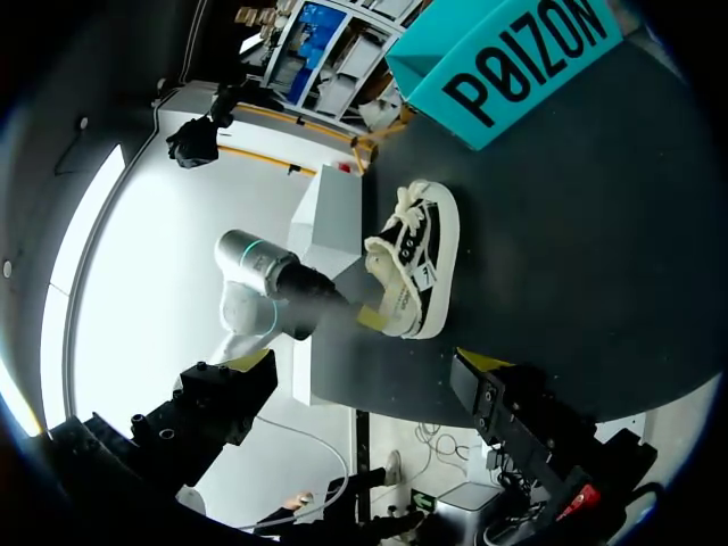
sensor-to-pixel x=287, y=423 distance: 54.9 inches.
distance from camera to pixel x=365, y=152: 91.1 inches.
pixel x=457, y=107 camera distance: 10.3 inches.
pixel x=396, y=274 depth: 13.7 inches.
